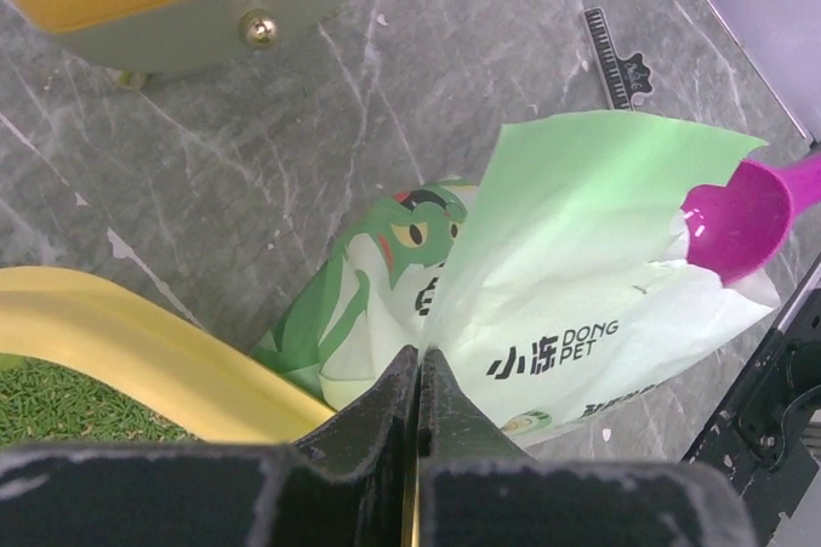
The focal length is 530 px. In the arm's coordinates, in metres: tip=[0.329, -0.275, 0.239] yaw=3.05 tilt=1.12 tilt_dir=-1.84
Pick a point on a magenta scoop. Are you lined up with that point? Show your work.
Magenta scoop: at (740, 215)
Spot straight below the gripper: (348, 374)
Offset right in the picture ≈ 0.165 m
Offset up in the picture ≈ 0.075 m
Picture right, in the arm's axes = (cos(yaw), sin(yaw)) = (cos(3.05), sin(3.05)) = (-0.996, 0.091)
Picture up, in the arm's axes = (-sin(yaw), cos(yaw)) = (-0.091, -0.996)
Move = offset right · picture right + offset up · picture up = 0.165 · (-0.996, 0.091) + 0.075 · (-0.091, -0.996) = (-0.171, -0.060) m
Target = tip + move = (0.329, -0.275) + (-0.171, -0.060) = (0.158, -0.335) m
Distance to move = √((-0.171)² + (-0.060)²) = 0.181 m
Lined up (within 0.02 m)? 0.181 ≥ 0.02, so no
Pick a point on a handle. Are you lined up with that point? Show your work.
Handle: at (815, 181)
Spot straight below the gripper: (348, 374)
Offset right in the picture ≈ 0.199 m
Offset up in the picture ≈ 0.093 m
Picture right, in the arm's axes = (cos(yaw), sin(yaw)) = (cos(3.05), sin(3.05)) = (-0.996, 0.091)
Picture up, in the arm's axes = (-sin(yaw), cos(yaw)) = (-0.091, -0.996)
Move = offset right · picture right + offset up · picture up = 0.199 · (-0.996, 0.091) + 0.093 · (-0.091, -0.996) = (-0.207, -0.075) m
Target = tip + move = (0.329, -0.275) + (-0.207, -0.075) = (0.122, -0.350) m
Distance to move = √((-0.207)² + (-0.075)²) = 0.220 m
Lined up (within 0.02 m)? 0.220 ≥ 0.02, so no
